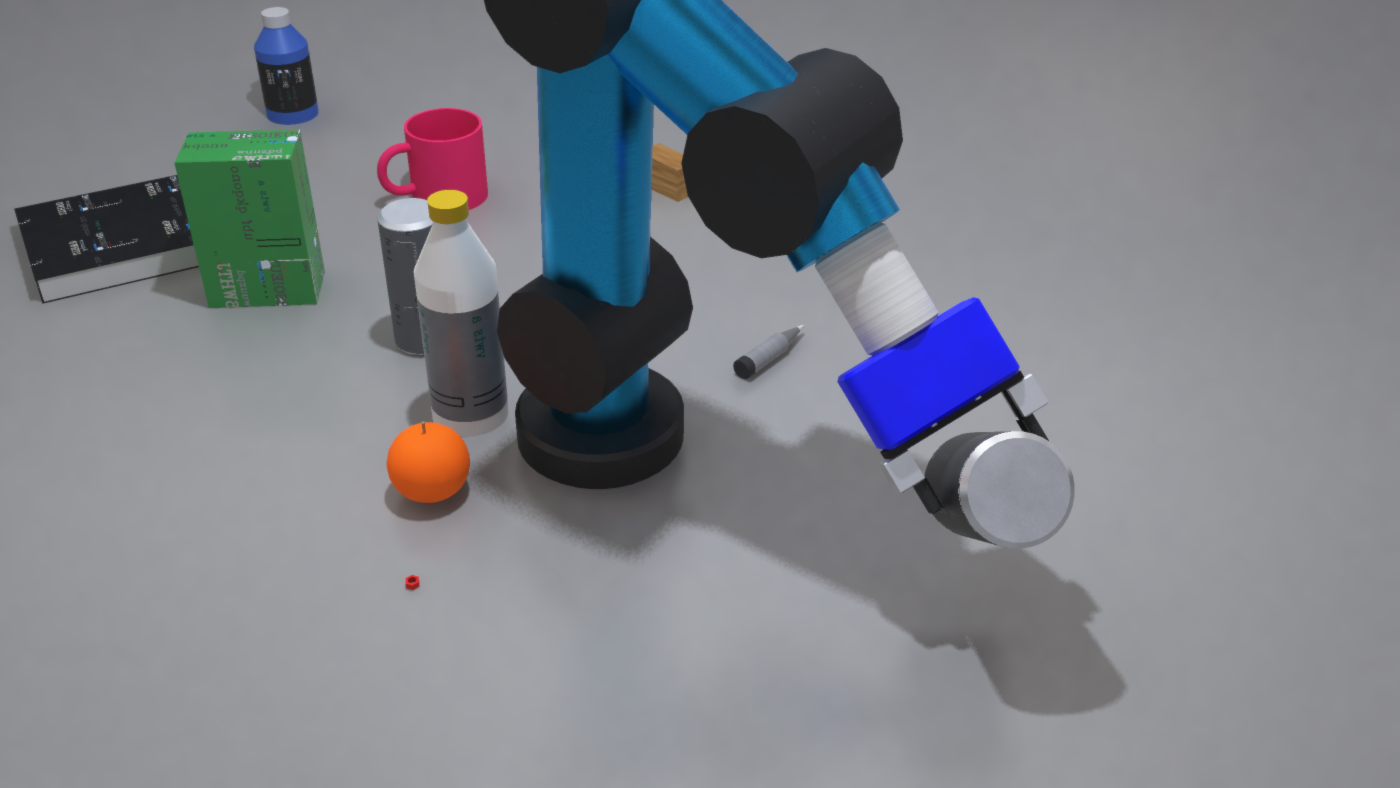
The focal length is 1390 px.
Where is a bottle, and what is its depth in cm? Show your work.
Location: (285, 70)
Endpoints: (258, 70), (310, 61)
Apparent size = √((310 - 258)² + (70 - 61)²) = 53 px
Actual size ≈ 5.9 cm
Distance = focal length × actual size / apparent size = 1390 × 5.9 / 53 = 154.7 cm
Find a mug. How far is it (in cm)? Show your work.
Location: (441, 157)
Endpoints: (393, 145), (485, 163)
Apparent size = √((485 - 393)² + (163 - 145)²) = 94 px
Actual size ≈ 9.4 cm
Distance = focal length × actual size / apparent size = 1390 × 9.4 / 94 = 139.0 cm
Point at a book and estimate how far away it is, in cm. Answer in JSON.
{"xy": [107, 238], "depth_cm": 134.0}
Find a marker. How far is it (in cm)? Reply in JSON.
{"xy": [764, 352], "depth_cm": 121.5}
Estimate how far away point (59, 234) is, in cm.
134.5
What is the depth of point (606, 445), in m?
1.079
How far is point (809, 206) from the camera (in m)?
0.868
